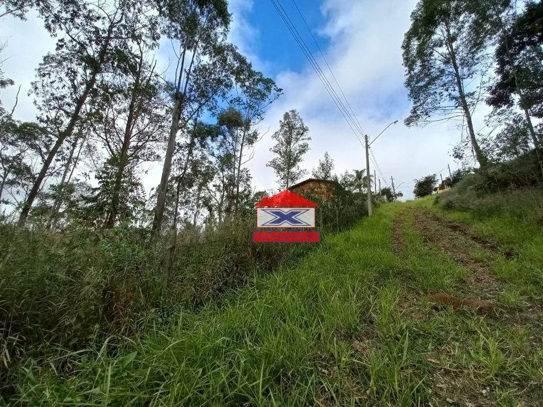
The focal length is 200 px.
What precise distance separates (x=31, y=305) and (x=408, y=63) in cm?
1546

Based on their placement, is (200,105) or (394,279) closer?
(394,279)

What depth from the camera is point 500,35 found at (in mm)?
7883

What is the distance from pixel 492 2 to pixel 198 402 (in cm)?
1447

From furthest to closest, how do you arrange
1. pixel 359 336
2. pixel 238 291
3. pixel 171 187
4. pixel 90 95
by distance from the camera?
pixel 171 187, pixel 90 95, pixel 238 291, pixel 359 336

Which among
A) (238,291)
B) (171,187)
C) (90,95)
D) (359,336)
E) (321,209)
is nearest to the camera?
(359,336)

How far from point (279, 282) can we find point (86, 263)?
2.30 metres

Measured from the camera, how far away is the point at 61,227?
2.53m

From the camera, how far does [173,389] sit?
4.07ft

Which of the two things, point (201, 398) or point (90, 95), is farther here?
point (90, 95)

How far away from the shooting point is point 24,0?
7.66m

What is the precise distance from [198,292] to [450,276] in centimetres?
373

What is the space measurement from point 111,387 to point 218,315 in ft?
3.30

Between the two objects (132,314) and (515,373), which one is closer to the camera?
(515,373)

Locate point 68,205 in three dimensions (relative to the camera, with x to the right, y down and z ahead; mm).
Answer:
(-4872, 60, 4754)

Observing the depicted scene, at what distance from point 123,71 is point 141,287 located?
12.1 meters

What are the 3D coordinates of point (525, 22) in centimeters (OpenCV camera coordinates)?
(934, -666, 727)

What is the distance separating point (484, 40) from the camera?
28.3 ft

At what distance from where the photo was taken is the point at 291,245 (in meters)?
4.69

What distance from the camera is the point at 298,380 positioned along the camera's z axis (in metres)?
1.40

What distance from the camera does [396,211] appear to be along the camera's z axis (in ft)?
41.0

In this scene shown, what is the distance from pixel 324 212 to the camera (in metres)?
6.97

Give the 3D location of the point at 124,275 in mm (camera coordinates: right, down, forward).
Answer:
(-1681, 828, 2260)
